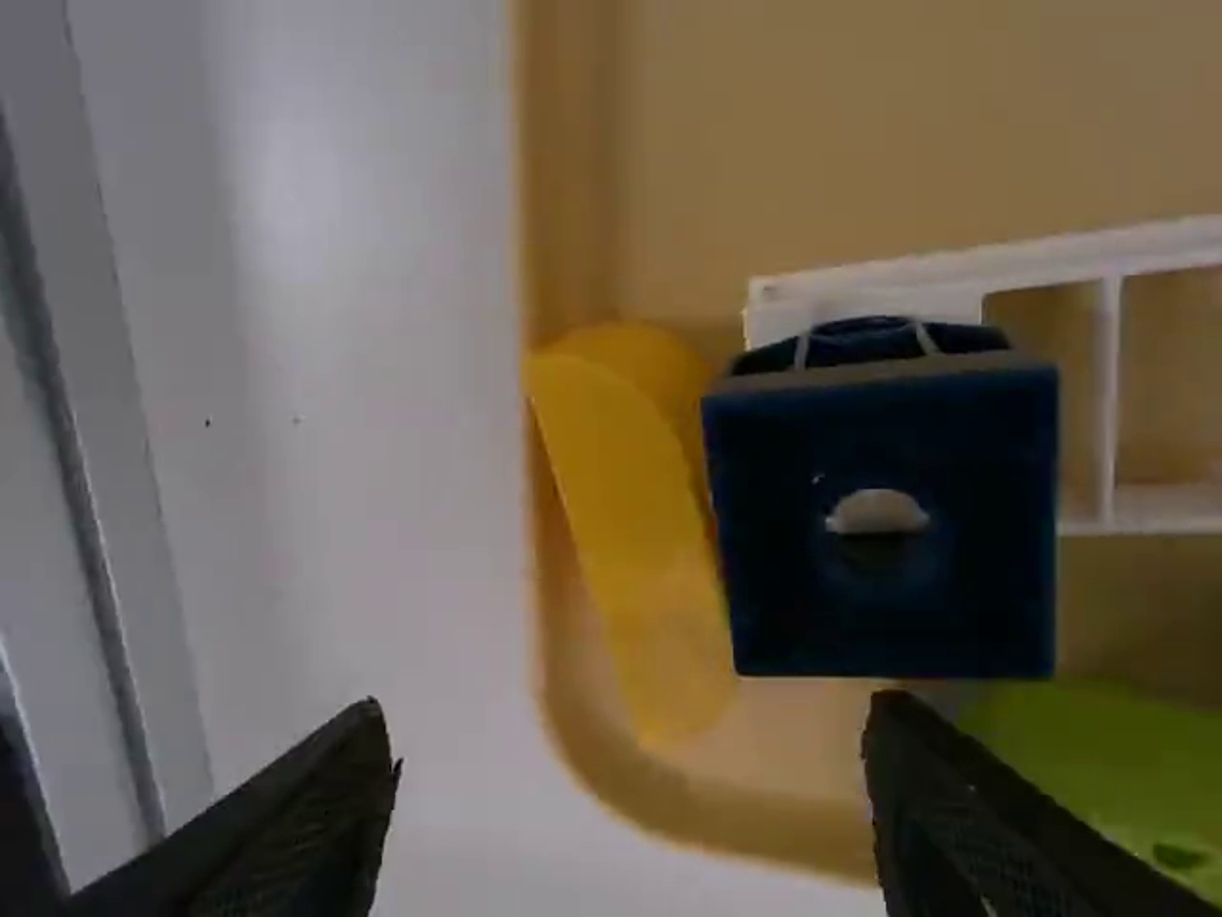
Query: The dark blue block at (x=888, y=526) width?
a: 4.2 cm
b: 2.2 cm
Result: a
Query: Tell me the distance from the viewpoint to the dark blue block at (x=888, y=526).
a: 6.0 cm
b: 9.7 cm
c: 2.2 cm
d: 3.7 cm
Result: b
